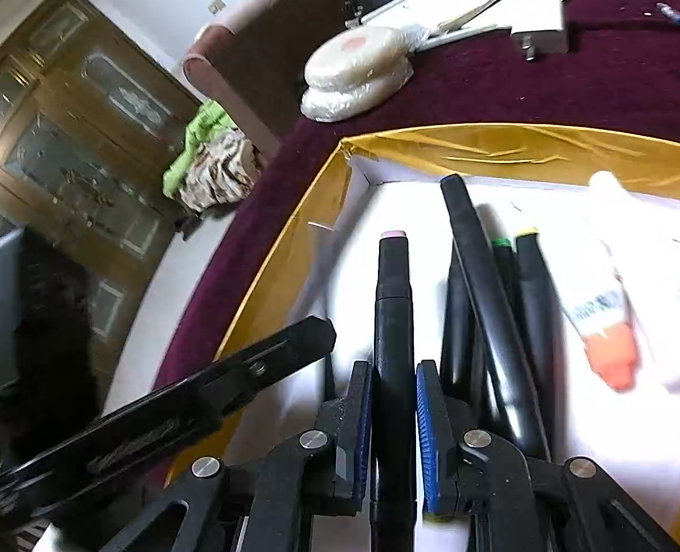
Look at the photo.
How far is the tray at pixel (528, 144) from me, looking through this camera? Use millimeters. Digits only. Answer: 141
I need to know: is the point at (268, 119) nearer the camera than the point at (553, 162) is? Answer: Nope
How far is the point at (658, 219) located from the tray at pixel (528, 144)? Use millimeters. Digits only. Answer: 72
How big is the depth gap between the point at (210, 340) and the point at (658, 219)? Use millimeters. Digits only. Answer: 167
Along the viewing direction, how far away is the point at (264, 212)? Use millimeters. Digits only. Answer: 316
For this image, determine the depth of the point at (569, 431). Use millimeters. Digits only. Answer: 102
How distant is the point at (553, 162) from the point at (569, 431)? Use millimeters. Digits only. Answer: 123
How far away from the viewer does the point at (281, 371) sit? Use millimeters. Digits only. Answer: 132
